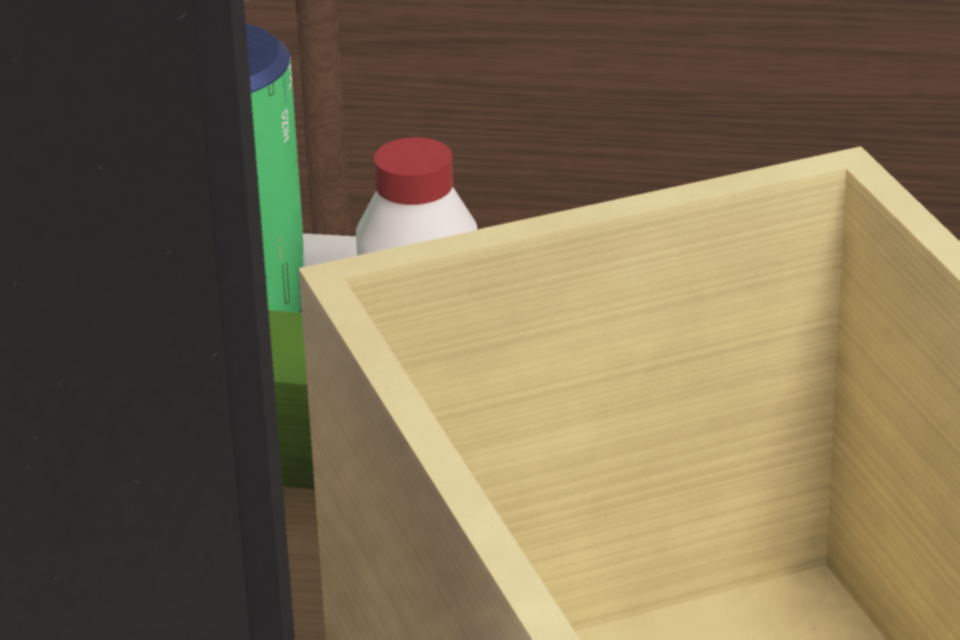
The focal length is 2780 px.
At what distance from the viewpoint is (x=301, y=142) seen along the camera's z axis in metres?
2.587

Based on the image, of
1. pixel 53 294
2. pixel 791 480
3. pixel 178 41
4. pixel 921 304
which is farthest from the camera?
pixel 791 480

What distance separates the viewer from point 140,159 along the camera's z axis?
0.653 m

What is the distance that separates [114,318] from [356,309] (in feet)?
0.624

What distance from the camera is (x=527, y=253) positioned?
90.1 centimetres

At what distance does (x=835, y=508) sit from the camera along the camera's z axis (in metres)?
1.001

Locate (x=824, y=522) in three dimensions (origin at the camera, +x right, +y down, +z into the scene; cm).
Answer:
(12.5, 7.4, 100.9)

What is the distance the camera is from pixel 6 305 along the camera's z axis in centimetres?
68.8

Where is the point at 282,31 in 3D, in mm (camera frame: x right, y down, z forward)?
(-198, -289, 2782)

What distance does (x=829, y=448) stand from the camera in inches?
39.04

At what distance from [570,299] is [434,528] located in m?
0.144

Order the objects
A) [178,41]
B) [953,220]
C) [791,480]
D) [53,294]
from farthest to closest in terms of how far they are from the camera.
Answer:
[953,220], [791,480], [53,294], [178,41]

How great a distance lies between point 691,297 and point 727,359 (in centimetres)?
3.2

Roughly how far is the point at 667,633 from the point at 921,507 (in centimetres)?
11.1

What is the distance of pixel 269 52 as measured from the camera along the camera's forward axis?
3.680 ft

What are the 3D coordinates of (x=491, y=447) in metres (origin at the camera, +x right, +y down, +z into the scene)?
(0.004, 0.043, 0.936)

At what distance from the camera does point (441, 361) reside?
0.910 m

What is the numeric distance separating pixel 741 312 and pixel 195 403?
0.304 meters

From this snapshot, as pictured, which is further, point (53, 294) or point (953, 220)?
point (953, 220)

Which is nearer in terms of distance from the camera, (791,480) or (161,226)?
(161,226)

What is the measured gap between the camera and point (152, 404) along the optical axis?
2.271 ft

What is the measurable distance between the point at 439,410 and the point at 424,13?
6.293 feet

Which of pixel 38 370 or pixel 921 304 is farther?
pixel 921 304
